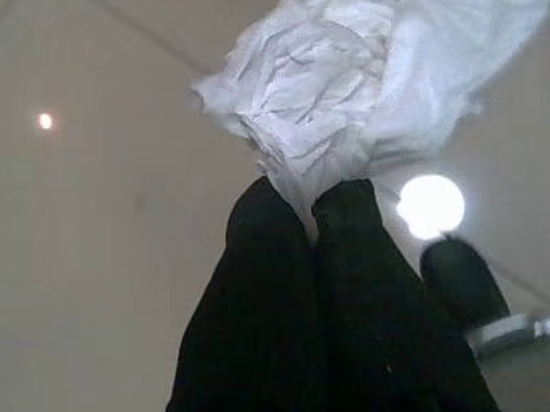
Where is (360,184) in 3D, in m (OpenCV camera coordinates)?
(0.014, -0.004, 0.093)

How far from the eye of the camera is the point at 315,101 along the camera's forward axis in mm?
96

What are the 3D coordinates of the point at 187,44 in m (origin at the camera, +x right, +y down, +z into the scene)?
(-0.108, -0.199, 0.668)

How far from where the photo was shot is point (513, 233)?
0.588m

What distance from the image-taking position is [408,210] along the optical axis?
24.29 inches

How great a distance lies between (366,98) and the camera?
9.7cm

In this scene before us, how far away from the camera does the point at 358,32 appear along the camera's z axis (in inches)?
3.92

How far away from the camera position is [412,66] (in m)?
0.100

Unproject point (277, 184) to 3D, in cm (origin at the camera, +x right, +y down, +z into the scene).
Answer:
(0.0, -0.4, 9.5)

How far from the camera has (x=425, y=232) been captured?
615 millimetres

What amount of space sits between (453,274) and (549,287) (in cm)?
9.3

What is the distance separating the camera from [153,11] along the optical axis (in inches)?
26.90

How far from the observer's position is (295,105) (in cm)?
9.6

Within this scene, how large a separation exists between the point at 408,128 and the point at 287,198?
0.027 m
